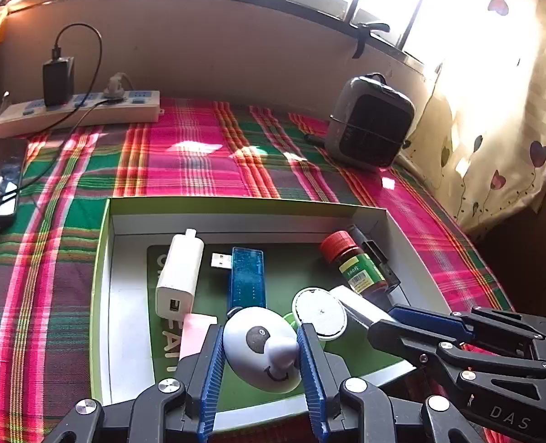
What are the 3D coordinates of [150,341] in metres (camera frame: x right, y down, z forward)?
(-0.069, 0.066, 0.136)

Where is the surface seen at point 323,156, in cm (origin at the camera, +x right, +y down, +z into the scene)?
(7.6, -9.8, 41.0)

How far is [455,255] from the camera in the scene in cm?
33.0

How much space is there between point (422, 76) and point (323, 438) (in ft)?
2.394

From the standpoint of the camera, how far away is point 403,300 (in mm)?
226

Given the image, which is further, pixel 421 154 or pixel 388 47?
pixel 421 154

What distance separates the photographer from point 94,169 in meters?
0.234

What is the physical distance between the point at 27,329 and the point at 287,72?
0.549 m

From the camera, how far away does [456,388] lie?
8.4 cm

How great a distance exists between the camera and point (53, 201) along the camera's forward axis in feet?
0.618

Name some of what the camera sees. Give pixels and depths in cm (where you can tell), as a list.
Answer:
- white charger [180,278]: 13.7 cm
- blue USB stick [247,278]: 17.3 cm
- pale egg-shaped toy [260,351]: 10.4 cm
- pink block [196,335]
- power strip [78,112]: 28.4 cm
- open box [246,210]: 21.0 cm

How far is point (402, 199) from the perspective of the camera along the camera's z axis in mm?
392

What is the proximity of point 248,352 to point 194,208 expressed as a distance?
0.119 metres

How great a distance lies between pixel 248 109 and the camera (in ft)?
1.560

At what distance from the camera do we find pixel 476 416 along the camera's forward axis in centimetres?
7.0

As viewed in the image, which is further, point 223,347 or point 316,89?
point 316,89

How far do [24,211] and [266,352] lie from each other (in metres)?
0.233
